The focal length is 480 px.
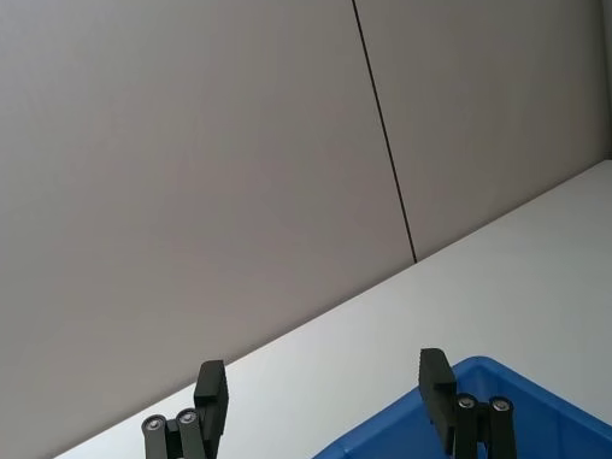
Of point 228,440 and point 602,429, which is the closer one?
point 602,429

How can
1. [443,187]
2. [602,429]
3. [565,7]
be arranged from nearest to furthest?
1. [602,429]
2. [443,187]
3. [565,7]

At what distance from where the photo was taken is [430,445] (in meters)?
0.330

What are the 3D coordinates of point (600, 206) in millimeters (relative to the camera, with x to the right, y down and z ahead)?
(413, -32, 667)

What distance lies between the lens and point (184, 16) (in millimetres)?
466

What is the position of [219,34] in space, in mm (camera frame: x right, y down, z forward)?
(-90, -204, 485)

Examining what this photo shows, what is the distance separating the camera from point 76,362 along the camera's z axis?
1.570 ft

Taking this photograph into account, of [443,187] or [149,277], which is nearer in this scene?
[149,277]

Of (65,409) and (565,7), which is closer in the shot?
(65,409)

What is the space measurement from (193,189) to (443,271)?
0.335 meters

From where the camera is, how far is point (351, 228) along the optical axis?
0.608 meters

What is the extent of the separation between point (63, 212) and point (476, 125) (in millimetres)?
543

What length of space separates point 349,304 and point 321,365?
120 mm

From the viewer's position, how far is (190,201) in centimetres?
50.5

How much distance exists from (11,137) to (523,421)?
47.1 cm

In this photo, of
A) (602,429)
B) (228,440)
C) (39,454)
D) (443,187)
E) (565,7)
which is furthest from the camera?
(565,7)

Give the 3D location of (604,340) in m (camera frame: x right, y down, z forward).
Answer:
(0.266, 0.099, 0.429)

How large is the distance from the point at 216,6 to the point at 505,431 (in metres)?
0.467

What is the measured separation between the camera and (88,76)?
17.16 inches

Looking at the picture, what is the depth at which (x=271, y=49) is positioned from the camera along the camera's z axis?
0.514 metres

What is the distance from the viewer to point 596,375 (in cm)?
39.6

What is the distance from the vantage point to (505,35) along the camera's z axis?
2.193ft

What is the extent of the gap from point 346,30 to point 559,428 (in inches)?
17.82
